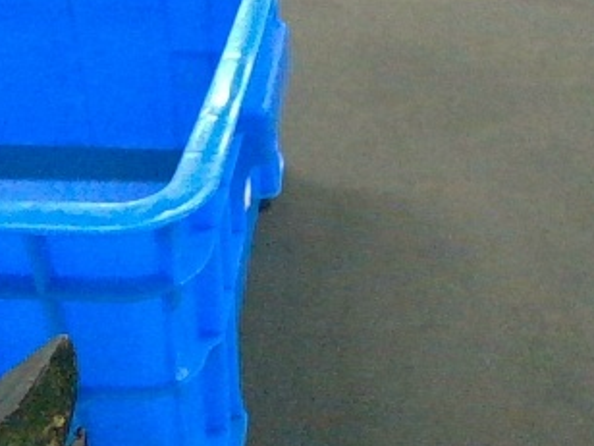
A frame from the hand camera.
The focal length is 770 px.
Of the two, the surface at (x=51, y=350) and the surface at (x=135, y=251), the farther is the surface at (x=135, y=251).
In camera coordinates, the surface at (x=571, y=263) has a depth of 47.7 cm.
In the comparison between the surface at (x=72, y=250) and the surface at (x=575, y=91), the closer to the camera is the surface at (x=72, y=250).
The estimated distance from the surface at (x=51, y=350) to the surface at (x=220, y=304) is 18.8 cm.
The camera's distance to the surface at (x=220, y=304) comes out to 28.7 cm.
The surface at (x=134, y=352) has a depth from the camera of 25.7 cm.
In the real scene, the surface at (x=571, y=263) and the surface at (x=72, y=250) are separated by 34.2 cm, point to point.
